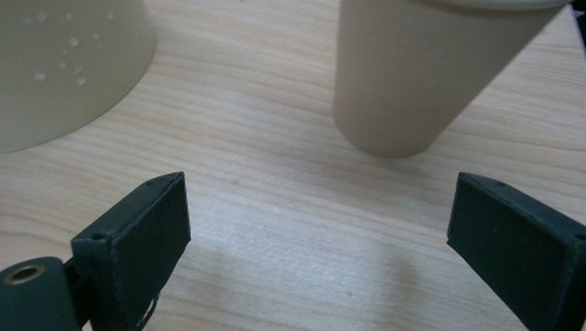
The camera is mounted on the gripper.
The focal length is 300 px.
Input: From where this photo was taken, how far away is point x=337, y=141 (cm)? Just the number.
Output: 14.6
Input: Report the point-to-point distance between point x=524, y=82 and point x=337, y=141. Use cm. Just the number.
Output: 11.9
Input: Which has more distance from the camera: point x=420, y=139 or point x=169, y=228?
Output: point x=420, y=139
